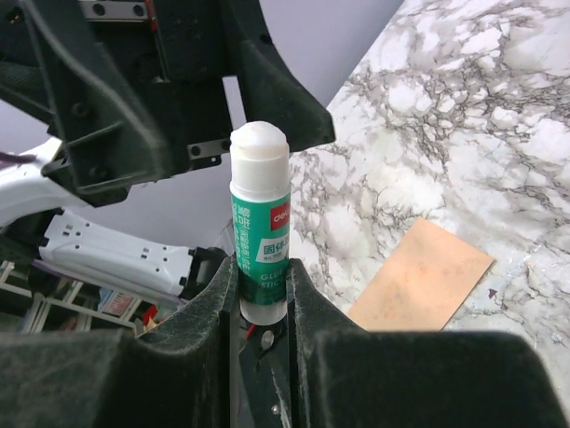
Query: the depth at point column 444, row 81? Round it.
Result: It's roughly 51 centimeters from the lens.
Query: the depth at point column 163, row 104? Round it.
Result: It's roughly 20 centimeters from the lens.
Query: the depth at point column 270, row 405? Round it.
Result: It's roughly 49 centimeters from the lens.
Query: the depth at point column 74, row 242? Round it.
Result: It's roughly 48 centimeters from the lens.
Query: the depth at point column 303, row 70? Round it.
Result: It's roughly 75 centimeters from the lens.
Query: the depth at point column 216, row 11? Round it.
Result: It's roughly 21 centimeters from the lens.
